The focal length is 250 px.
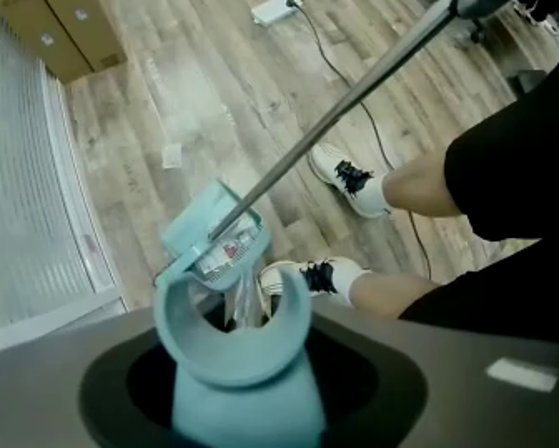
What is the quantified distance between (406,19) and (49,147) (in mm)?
1590

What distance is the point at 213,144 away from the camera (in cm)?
71.1

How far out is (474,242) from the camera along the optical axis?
902 mm

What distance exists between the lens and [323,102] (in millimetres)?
797

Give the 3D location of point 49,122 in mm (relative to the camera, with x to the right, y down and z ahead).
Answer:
(-712, -286, 544)

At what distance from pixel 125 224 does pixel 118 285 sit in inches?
6.89

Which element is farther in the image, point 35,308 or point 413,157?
point 413,157

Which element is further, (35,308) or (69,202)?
(69,202)

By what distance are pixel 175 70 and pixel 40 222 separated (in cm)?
62.5

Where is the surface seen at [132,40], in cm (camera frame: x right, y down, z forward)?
(-53.6, -65.8, 66.7)

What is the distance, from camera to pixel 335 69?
0.82 meters

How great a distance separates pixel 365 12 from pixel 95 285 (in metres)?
1.46

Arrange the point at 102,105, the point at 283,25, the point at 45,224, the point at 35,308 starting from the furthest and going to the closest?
the point at 283,25 > the point at 102,105 > the point at 45,224 > the point at 35,308

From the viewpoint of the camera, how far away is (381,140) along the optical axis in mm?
833

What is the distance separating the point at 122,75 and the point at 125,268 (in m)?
0.64

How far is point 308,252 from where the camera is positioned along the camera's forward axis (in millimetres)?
753

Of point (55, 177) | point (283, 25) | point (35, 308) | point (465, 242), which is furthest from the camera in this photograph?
point (465, 242)

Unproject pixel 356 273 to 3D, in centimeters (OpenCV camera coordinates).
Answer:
(18.1, 12.0, 59.6)

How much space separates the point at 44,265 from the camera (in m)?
0.39

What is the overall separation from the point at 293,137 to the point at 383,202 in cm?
34.0

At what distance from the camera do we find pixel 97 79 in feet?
2.09

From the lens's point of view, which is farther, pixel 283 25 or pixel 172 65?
pixel 283 25

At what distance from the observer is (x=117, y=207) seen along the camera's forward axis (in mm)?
643
